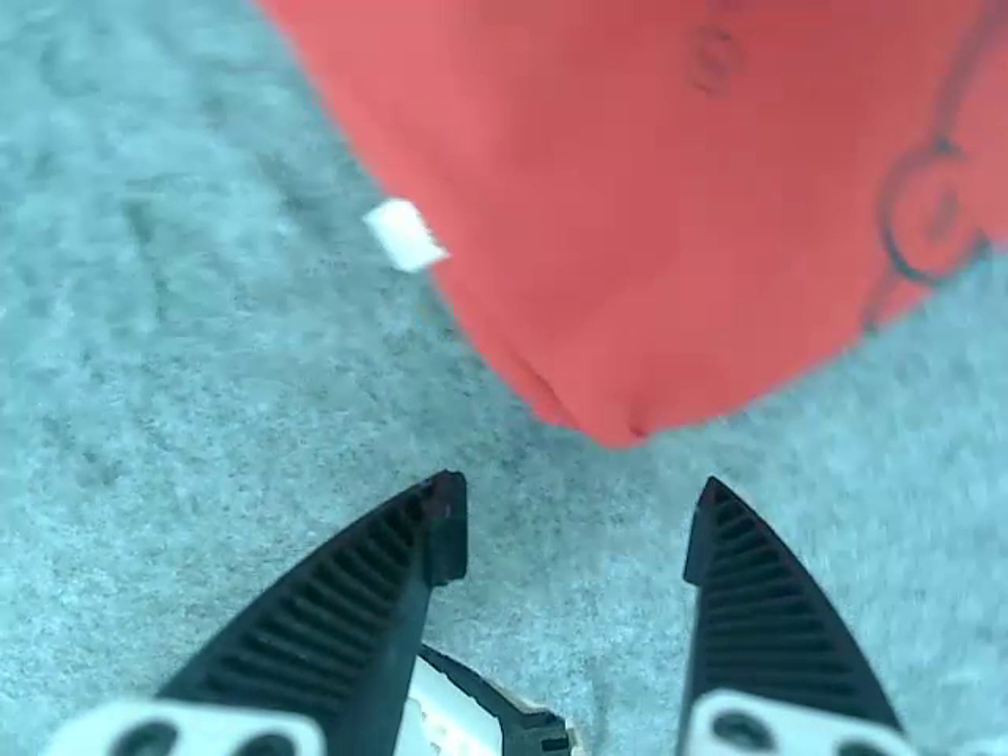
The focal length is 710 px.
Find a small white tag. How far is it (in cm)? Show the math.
Position in the image: (397, 224)
Opposite edges: (382, 202), (425, 267)
Size in pixels = √((425 - 382)² + (267 - 202)²) = 78 px
True size ≈ 1.6 cm
Depth = focal length · true size / size in pixels = 710 · 1.6 / 78 = 14.6 cm
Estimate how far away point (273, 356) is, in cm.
20.8
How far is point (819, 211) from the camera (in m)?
0.151
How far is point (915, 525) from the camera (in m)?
0.231
